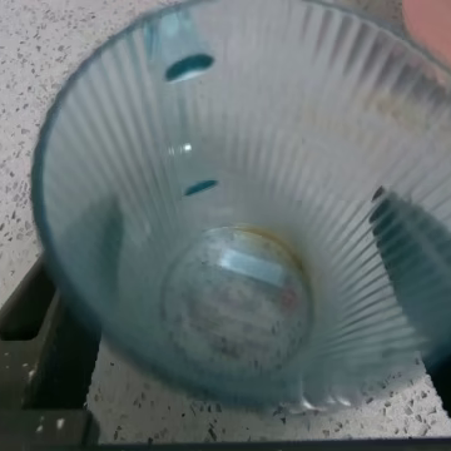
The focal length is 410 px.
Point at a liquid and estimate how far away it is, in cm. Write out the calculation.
Pixel: (237, 296)
Edges: (162, 295), (310, 307)
Apparent size = sqrt((310 - 162)**2 + (307 - 295)**2) = 148 px
True size ~ 5.7 cm
Depth = focal length * true size / apparent size = 410 * 5.7 / 148 = 15.8 cm
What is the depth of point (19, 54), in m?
0.232
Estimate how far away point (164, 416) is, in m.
0.150
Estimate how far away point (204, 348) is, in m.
0.151
